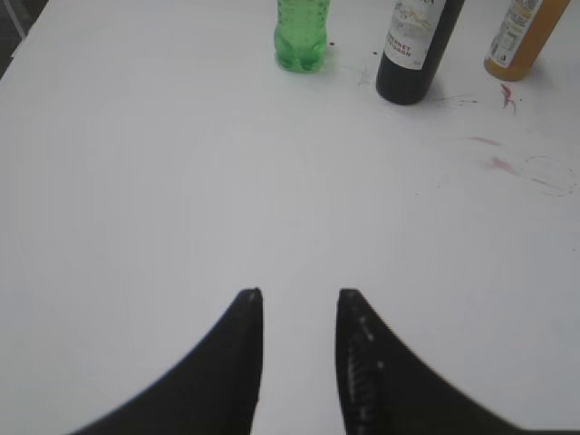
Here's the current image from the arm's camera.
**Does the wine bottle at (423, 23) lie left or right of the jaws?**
right

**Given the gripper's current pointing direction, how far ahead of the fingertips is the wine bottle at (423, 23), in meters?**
0.336

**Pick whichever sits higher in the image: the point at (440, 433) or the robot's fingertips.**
the robot's fingertips

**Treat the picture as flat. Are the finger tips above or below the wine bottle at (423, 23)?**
below

